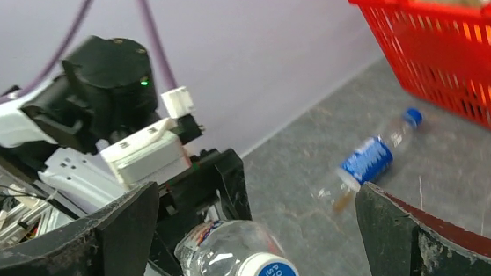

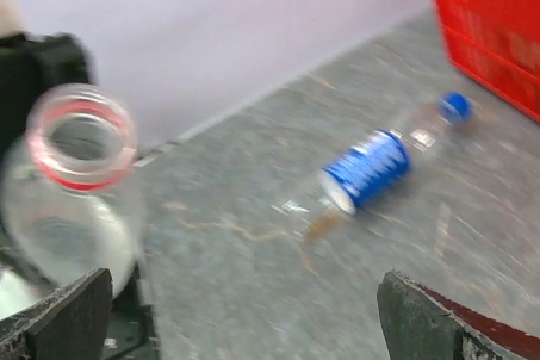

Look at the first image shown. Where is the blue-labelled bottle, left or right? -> Right
